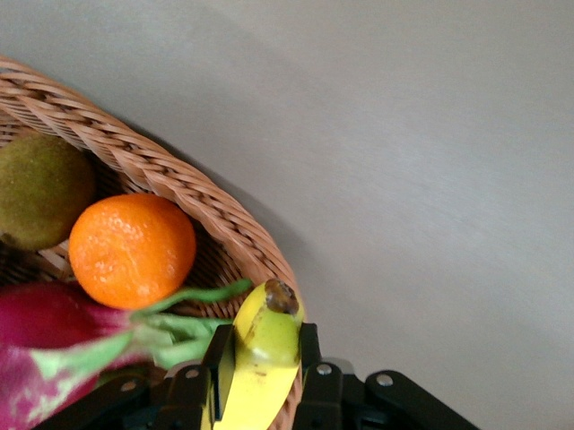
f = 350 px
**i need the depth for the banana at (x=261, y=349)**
14.4 centimeters

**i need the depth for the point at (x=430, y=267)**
26.5 centimeters

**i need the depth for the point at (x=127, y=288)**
19.8 centimeters

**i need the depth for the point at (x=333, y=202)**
25.4 centimeters

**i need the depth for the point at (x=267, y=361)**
14.5 centimeters

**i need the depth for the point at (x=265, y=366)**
14.6 centimeters

